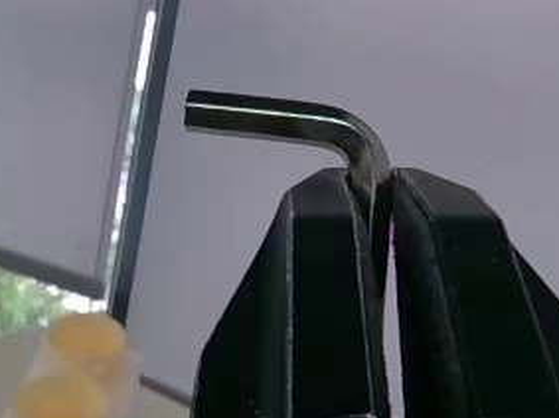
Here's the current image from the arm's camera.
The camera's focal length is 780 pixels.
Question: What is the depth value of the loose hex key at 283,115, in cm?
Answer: 10.3

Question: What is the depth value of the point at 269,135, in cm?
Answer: 10.4

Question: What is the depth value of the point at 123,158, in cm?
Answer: 83.2

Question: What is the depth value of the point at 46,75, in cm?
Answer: 84.5

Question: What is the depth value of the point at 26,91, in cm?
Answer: 85.8

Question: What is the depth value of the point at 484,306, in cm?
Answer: 6.9

